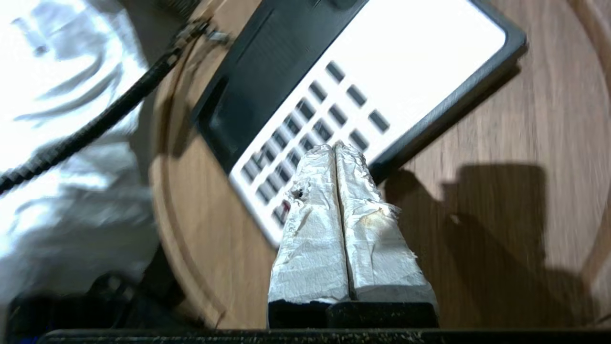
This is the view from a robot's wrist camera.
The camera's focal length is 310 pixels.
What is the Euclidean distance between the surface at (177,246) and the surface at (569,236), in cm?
30.2 centimeters
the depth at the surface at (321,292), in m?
0.068 meters
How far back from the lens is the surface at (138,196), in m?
0.601 meters
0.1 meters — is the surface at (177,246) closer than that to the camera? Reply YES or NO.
NO
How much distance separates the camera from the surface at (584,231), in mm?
154 millimeters
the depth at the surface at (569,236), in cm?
15.7 centimeters
